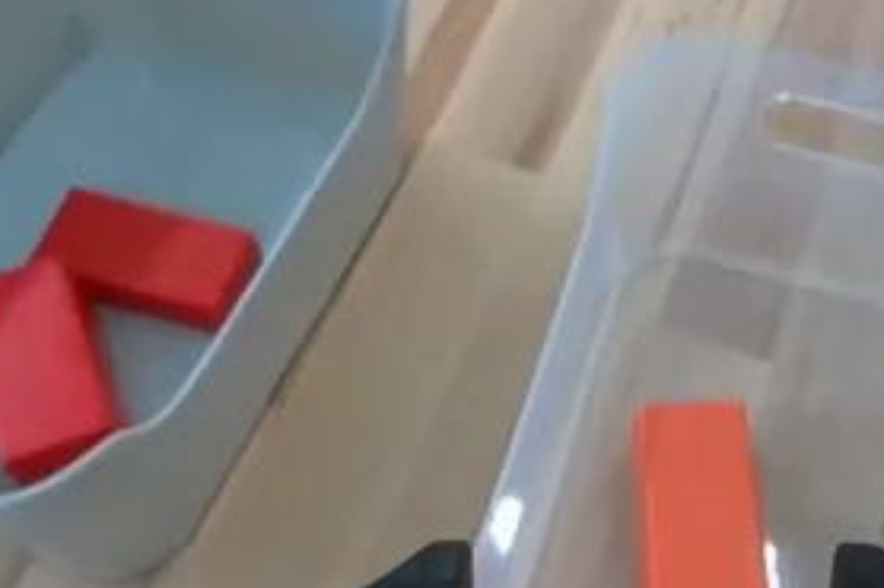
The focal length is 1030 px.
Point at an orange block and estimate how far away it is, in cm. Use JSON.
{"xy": [691, 440], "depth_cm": 27.1}
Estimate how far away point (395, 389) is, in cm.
31.1
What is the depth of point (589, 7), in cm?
38.4
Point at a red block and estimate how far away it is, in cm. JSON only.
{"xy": [30, 325], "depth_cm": 27.8}
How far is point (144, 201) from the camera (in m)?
0.33
